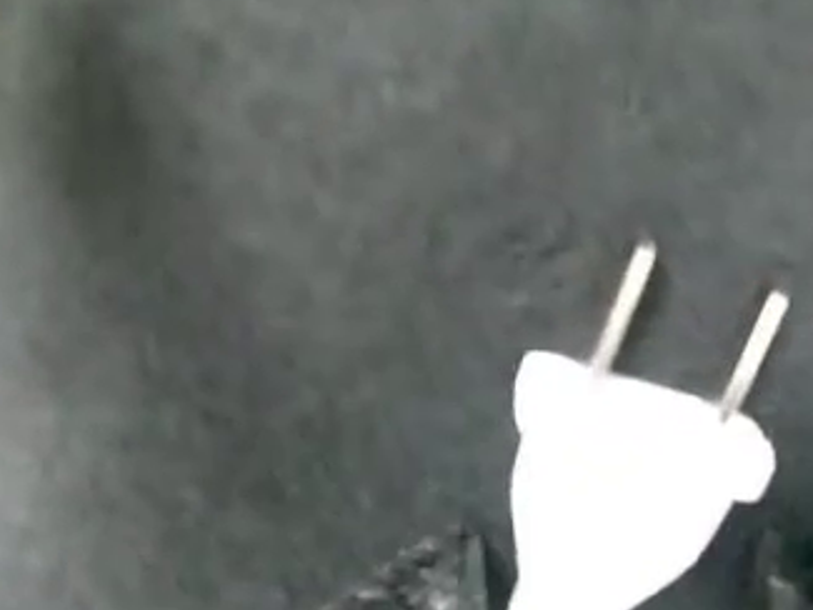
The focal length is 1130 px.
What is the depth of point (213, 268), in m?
0.105
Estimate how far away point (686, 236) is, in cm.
10.0
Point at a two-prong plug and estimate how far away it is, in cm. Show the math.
Position in the image: (626, 463)
Endpoints: (512, 492), (726, 515)
Size in the image = sqrt((726 - 512)^2 + (515 - 492)^2) = 215 px
True size: about 2.1 cm
Distance from the camera = focal length * true size / size in the image = 1130 * 2.1 / 215 = 11.0 cm
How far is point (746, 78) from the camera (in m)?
0.094
